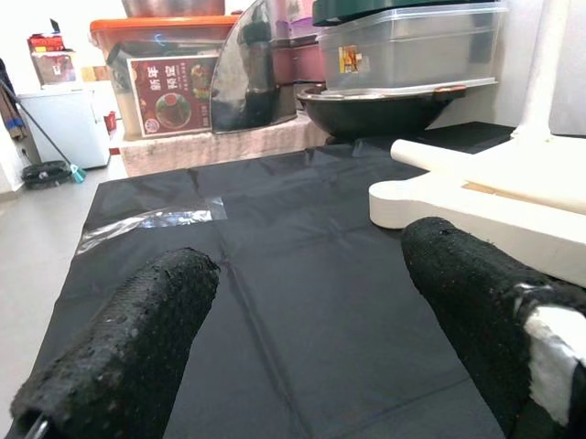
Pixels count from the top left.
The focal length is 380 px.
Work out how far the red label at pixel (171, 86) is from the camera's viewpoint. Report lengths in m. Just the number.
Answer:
0.951
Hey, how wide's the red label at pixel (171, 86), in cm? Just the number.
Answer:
18.5
